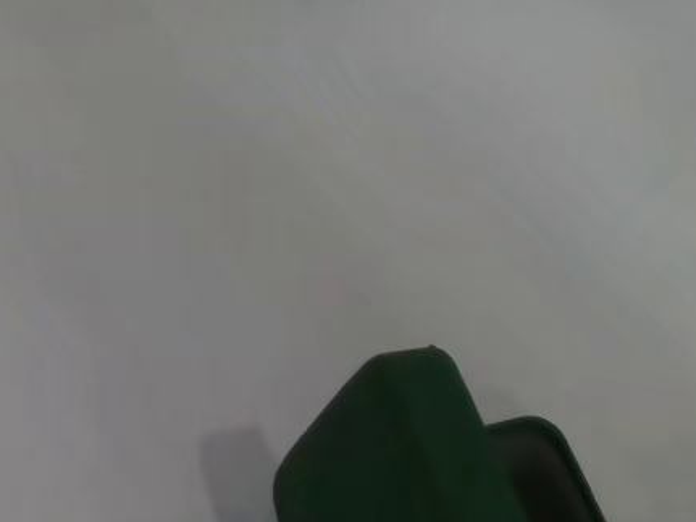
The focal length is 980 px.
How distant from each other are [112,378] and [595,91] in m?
0.220

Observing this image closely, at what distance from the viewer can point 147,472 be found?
281 mm

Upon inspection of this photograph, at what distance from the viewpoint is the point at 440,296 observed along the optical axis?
1.083 ft

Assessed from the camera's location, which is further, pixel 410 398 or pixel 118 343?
pixel 118 343

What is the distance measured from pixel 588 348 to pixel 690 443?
0.135 feet

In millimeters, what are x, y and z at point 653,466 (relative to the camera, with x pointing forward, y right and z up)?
(313, 92, -62)

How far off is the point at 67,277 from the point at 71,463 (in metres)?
0.061

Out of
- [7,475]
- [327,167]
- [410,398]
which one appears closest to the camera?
[410,398]

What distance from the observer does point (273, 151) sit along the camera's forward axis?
0.349m

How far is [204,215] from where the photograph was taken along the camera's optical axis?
1.079 feet

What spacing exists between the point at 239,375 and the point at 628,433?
12.2cm

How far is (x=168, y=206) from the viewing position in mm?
329

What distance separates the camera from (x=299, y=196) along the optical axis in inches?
13.42

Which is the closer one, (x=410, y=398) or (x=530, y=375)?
(x=410, y=398)

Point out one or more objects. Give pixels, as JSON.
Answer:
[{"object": "case", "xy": [410, 487]}]

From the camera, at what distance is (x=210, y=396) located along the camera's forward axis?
0.296 m

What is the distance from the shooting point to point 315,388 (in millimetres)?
304

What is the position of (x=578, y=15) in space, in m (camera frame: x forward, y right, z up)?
(0.416, 0.095, 0.102)
